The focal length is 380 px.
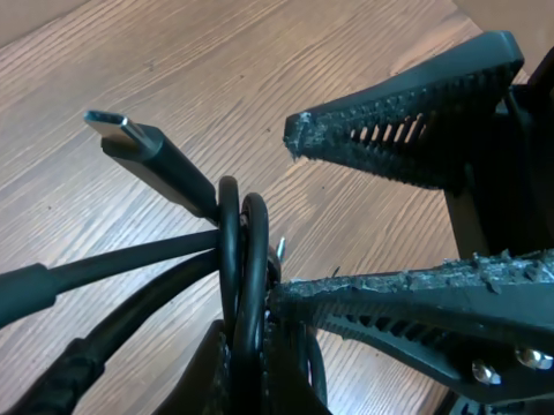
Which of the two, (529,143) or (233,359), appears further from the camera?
(529,143)

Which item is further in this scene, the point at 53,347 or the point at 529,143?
the point at 53,347

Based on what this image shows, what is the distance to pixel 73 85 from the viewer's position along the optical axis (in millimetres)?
483

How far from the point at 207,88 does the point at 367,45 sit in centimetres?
30.3

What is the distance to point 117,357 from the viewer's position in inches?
16.05

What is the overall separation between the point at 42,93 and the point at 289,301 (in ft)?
1.657

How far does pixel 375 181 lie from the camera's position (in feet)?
1.905

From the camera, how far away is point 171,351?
427 millimetres

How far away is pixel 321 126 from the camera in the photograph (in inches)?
5.48

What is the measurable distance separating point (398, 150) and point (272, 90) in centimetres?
45.5

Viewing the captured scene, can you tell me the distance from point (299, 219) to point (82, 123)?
31.5cm

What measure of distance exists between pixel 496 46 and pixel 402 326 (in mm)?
94

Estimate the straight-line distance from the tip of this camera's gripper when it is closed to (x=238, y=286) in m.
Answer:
0.014

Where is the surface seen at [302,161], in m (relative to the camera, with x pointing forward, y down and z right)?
(0.553, -0.067, 0.037)

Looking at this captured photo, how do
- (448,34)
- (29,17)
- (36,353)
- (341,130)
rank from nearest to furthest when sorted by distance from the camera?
(341,130)
(36,353)
(29,17)
(448,34)

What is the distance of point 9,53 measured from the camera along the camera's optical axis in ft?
1.541

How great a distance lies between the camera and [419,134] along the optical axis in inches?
5.80

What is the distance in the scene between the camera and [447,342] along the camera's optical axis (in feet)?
0.373

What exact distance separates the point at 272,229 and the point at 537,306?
1.412 feet

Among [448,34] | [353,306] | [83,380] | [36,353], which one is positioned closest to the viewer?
[83,380]

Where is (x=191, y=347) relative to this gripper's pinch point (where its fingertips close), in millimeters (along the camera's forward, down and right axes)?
(340, 131, -94)

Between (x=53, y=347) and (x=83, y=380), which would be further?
(x=53, y=347)

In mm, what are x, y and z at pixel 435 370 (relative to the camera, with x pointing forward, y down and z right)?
(115, 49, 47)

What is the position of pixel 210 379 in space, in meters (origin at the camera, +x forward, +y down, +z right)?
(0.064, 0.030, -0.012)

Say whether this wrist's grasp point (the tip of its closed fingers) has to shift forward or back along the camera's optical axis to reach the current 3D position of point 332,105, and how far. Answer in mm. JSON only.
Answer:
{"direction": "forward", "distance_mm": 42}

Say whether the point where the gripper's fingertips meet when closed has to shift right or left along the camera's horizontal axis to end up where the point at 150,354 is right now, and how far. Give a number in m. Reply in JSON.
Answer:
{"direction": "left", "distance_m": 0.138}

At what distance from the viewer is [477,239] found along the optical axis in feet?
0.465
